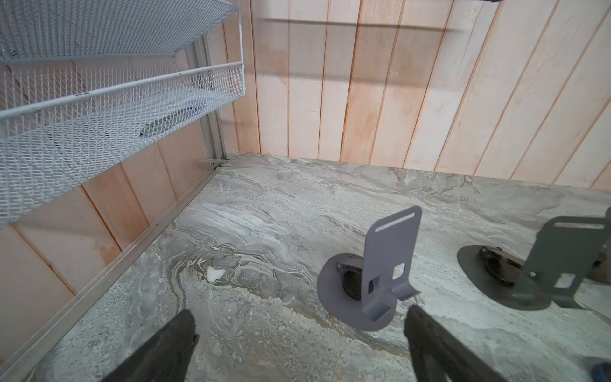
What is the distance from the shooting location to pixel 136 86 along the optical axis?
0.533 feet

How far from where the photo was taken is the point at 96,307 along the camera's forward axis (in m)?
0.21

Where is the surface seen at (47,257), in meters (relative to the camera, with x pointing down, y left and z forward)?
(0.061, 0.278, 0.236)

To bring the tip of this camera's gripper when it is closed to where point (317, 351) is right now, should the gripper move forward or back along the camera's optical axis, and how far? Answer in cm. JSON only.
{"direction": "forward", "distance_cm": 9.3}

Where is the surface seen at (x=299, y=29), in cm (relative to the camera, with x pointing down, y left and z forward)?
(-28.2, 0.0, 38.5)

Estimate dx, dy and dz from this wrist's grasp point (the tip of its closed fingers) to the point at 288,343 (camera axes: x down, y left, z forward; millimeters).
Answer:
(71, 9, 98)

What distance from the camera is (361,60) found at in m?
0.39

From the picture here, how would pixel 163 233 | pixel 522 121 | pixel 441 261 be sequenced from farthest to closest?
1. pixel 522 121
2. pixel 163 233
3. pixel 441 261

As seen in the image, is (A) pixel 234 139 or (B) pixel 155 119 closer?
(B) pixel 155 119

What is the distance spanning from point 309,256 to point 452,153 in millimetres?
379

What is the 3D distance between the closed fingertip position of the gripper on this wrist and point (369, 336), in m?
0.14

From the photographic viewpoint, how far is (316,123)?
45.9 centimetres

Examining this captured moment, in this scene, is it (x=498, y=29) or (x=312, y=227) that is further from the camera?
(x=498, y=29)

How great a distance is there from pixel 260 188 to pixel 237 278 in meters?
0.17

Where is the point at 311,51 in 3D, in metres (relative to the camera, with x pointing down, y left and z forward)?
(-0.252, -0.023, 0.397)

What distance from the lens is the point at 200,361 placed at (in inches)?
7.07

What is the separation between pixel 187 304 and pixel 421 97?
47.8 centimetres

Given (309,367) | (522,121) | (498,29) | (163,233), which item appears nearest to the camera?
(309,367)

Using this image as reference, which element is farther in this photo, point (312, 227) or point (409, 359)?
point (312, 227)

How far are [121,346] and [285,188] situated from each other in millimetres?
272

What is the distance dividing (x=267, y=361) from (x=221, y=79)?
0.33 meters

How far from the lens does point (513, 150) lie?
41.7cm

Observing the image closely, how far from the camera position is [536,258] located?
0.612 ft

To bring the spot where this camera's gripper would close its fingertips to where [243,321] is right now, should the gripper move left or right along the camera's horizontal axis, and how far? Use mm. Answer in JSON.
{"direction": "left", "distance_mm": 53}

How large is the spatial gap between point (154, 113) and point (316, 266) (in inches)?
9.40

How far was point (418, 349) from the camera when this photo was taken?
0.08m

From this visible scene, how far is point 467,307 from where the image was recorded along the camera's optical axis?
0.724ft
